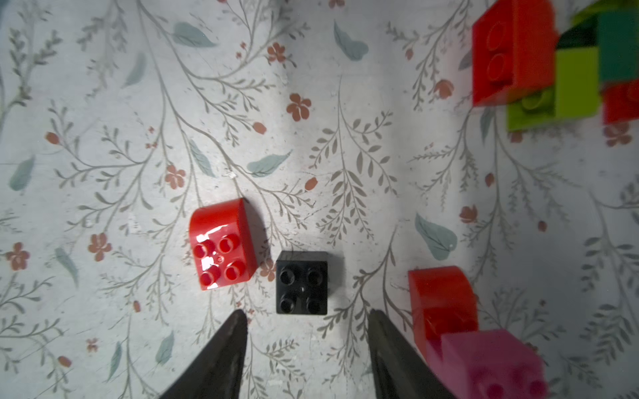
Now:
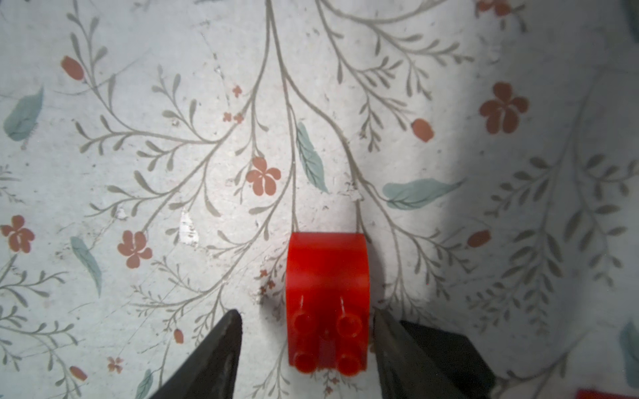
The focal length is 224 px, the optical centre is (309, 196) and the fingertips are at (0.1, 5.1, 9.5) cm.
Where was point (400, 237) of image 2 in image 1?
[265, 194]
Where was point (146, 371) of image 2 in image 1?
[116, 344]
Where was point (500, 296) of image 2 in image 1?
[336, 218]
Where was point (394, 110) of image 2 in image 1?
[241, 120]
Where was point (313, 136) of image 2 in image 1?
[199, 145]
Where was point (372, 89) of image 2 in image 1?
[226, 112]
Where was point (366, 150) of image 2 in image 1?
[232, 146]
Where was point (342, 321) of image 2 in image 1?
[221, 242]
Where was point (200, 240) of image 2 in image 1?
[142, 229]
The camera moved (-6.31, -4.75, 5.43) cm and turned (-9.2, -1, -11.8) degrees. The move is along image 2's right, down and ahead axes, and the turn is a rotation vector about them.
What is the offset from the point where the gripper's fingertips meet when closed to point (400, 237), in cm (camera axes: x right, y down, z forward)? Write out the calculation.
Same point in image 1: (265, 194)
Lens distortion: small
With the camera's turn undone = (265, 194) rotated by (9.2, 1, 11.8) degrees = (273, 149)
Parallax in x = 273 - 400 = -127 px
Pixels from centre = 273 - 309 = -36 px
Depth = (focal length · move right - pixels from centre · move ahead) / parallax = (224 · (-6.31) - (-36) · 5.43) / (-127) = (-1413.44 - (-195.48)) / (-127) = -1217.96 / (-127) = 9.6 cm
Right of the camera ≈ 3.9 cm
Down from the camera ≈ 1.6 cm
From the fingertips = (right, down, depth) - fingertips = (3.9, 1.6, 9.6) - (0.1, 5.1, 9.5) = (3.8, -3.5, 0.1) cm
If I closed now, would that point be between the fingertips? no
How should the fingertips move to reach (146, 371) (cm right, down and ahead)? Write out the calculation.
Same point in image 1: (116, 344)
Lens distortion: small
With the camera's turn undone = (116, 344) rotated by (9.2, 1, 11.8) degrees = (116, 258)
Parallax in y = 258 - 371 = -113 px
Pixels from centre = 258 - 196 = 62 px
Depth = (focal length · move down - pixels from centre · move ahead) / parallax = (224 · (-4.75) - 62 · 5.43) / (-113) = (-1064 - 336.66) / (-113) = -1400.66 / (-113) = 12.4 cm
Right of the camera ≈ -9.0 cm
Down from the camera ≈ 9.1 cm
From the fingertips = (right, down, depth) - fingertips = (-9.0, 9.1, 12.4) - (0.1, 5.1, 9.5) = (-9.1, 4.0, 2.9) cm
If I closed now, would that point be between the fingertips? no
